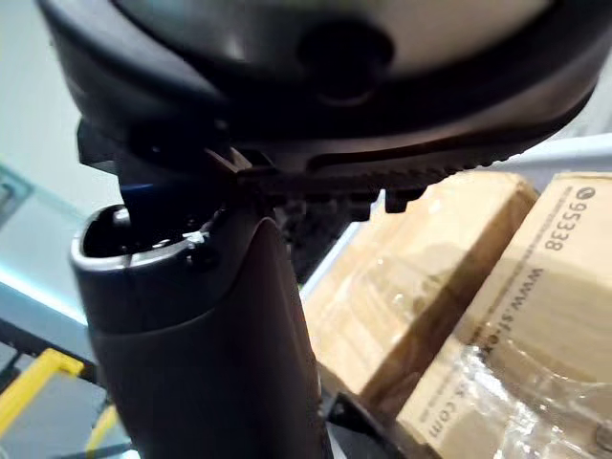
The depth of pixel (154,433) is 6.3 cm.
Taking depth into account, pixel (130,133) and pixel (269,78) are 3.0 cm apart.
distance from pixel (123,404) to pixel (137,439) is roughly 1.1 cm
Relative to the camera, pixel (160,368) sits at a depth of 5.6 cm.
